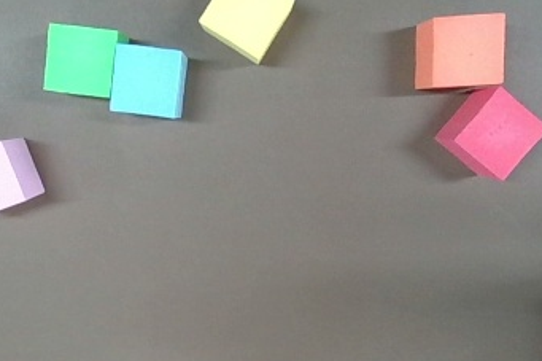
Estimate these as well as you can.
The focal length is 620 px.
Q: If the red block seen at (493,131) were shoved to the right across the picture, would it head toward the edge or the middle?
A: the edge
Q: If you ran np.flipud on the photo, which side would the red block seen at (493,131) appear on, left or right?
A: right
